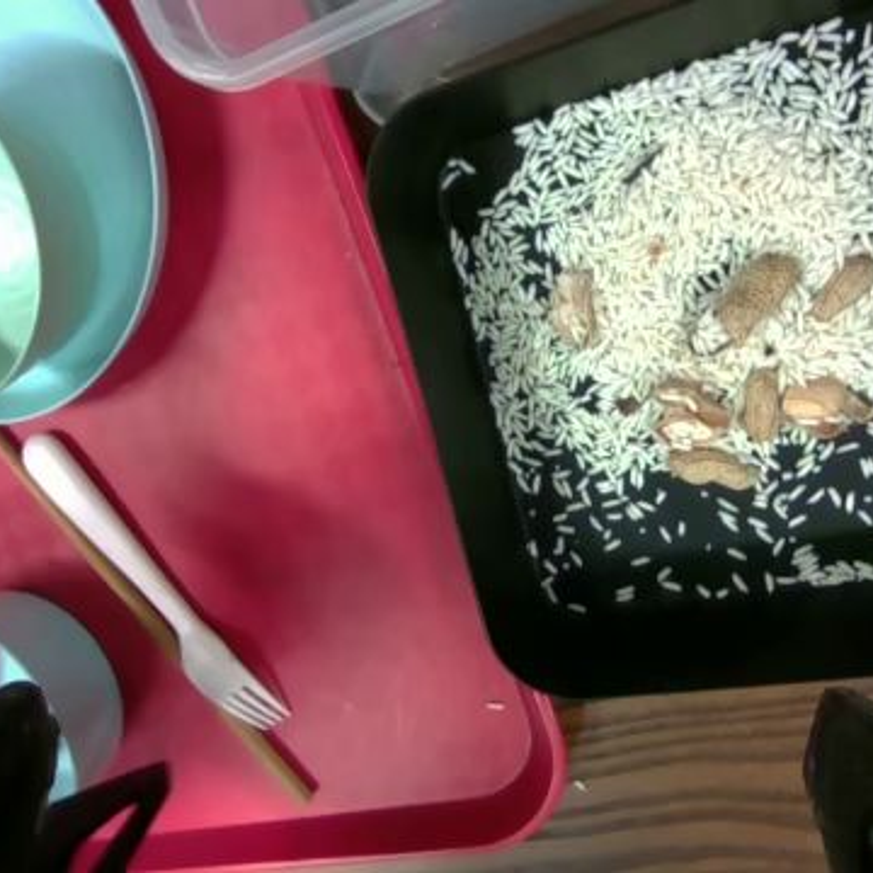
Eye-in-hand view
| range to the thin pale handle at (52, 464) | 32.4 cm |
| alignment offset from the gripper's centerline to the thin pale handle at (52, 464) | Left: 15.7 cm; down: 7.5 cm |
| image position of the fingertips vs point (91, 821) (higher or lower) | Higher |
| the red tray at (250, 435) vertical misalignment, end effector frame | Down: 5.4 cm |
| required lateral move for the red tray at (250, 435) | Left |
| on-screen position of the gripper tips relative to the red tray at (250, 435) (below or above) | Below |
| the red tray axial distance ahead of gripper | 20.1 cm |
